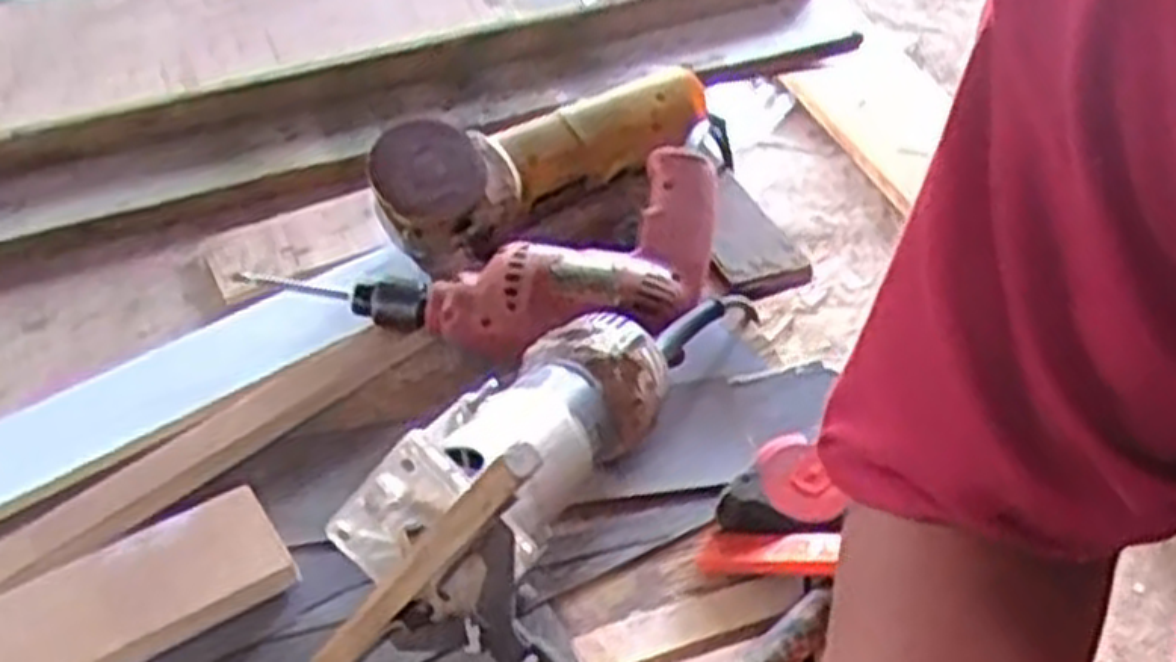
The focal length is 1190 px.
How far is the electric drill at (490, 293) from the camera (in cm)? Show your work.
Edges: (254, 282), (693, 152)
Real size across the view ≈ 30.0 cm
Apparent size = √((693 − 254)² + (282 − 152)²) = 458 px
Depth = focal length × real size ÷ apparent size = 1190 × 30.0 ÷ 458 = 77.9 cm
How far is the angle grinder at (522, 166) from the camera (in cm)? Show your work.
Edges: (368, 181), (708, 115)
Real size across the view ≈ 24.6 cm
Apparent size = √((708 − 368)² + (181 − 115)²) = 346 px
Depth = focal length × real size ÷ apparent size = 1190 × 24.6 ÷ 346 = 84.6 cm
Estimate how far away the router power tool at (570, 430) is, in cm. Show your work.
Edges: (617, 316), (380, 583)
Real size across the view ≈ 18.8 cm
Apparent size = √((617 − 380)² + (583 − 316)²) = 357 px
Depth = focal length × real size ÷ apparent size = 1190 × 18.8 ÷ 357 = 62.7 cm
